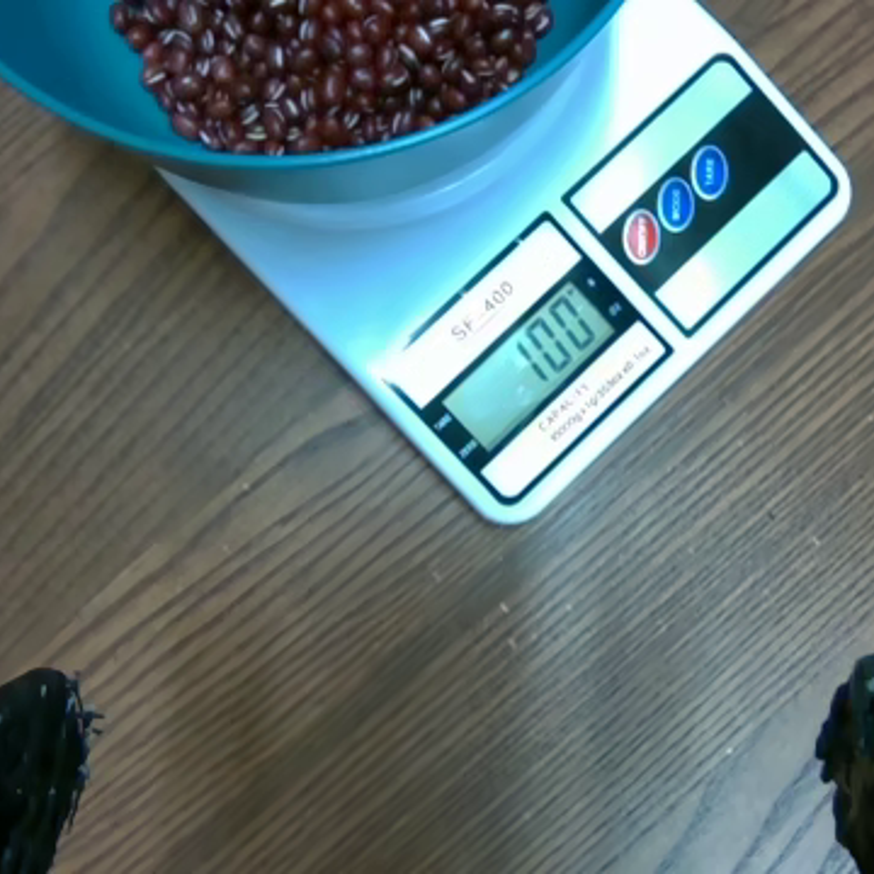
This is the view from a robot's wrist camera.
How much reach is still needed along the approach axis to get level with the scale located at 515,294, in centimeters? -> The scale located at 515,294: 15.1 cm.
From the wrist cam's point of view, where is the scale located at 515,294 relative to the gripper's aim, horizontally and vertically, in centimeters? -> Move 1.4 cm right and 1.0 cm up to align with the scale located at 515,294.
